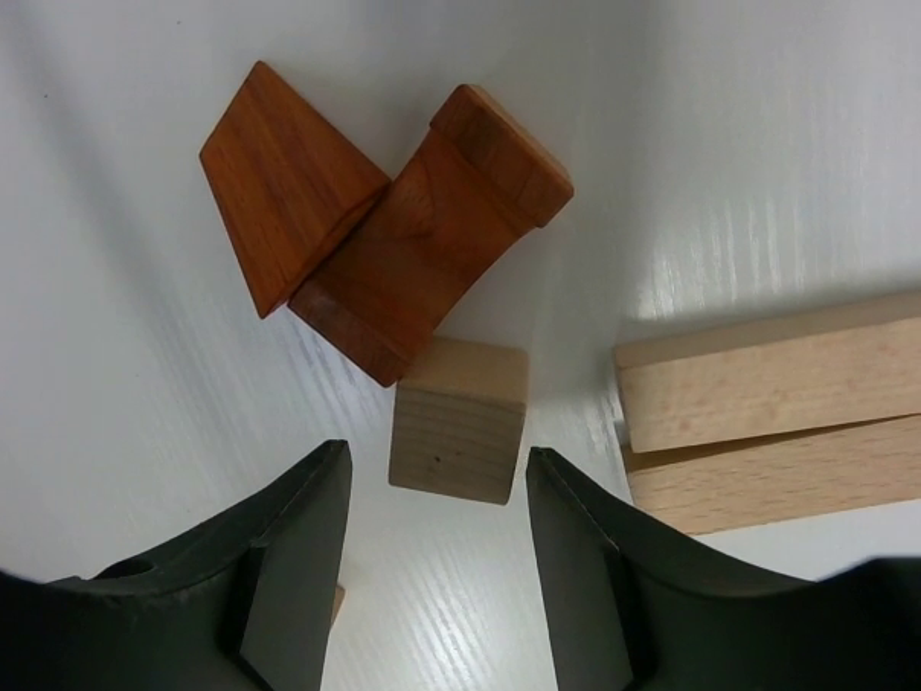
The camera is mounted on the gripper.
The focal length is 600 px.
How much further along its pointing direction must the tool tip go to reach the level of the reddish-brown wood block at column 479, row 183?
3.2 centimeters
Which way must you shift to be aligned with the reddish-brown wood block at column 479, row 183: left or right?
right
gap between jaw tips and the pale tan cube at column 461, row 397?
2.2 centimeters
